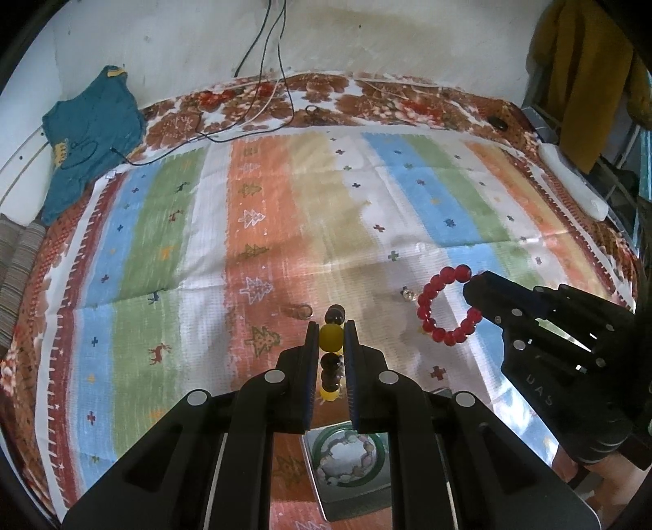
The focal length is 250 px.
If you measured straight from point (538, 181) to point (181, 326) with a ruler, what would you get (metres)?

1.005 meters.

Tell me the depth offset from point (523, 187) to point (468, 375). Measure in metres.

-0.286 meters.

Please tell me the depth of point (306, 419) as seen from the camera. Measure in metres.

0.065 meters.

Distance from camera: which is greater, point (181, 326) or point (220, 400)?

Point (181, 326).

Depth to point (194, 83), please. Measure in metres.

0.612 meters.

